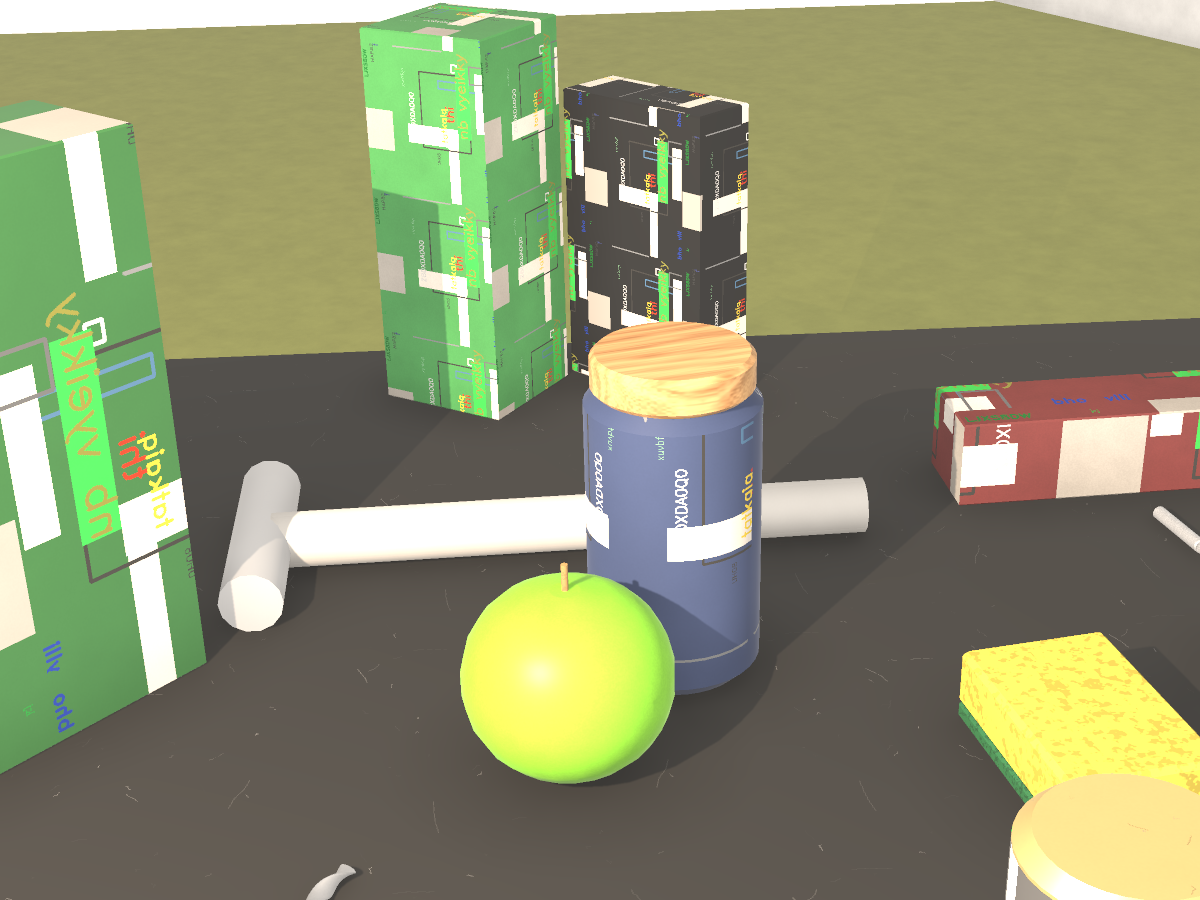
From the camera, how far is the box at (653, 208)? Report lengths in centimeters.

90.0 cm

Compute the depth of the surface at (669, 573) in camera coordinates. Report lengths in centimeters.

65.7 cm

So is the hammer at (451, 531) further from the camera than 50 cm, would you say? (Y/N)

Y

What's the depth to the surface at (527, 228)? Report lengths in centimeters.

91.1 cm

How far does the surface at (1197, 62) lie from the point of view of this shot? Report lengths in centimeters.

434.4 cm

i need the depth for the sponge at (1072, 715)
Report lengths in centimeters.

61.8 cm

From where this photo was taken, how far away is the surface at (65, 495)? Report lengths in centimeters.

63.9 cm

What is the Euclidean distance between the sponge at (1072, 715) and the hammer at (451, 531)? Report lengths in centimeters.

28.4 cm

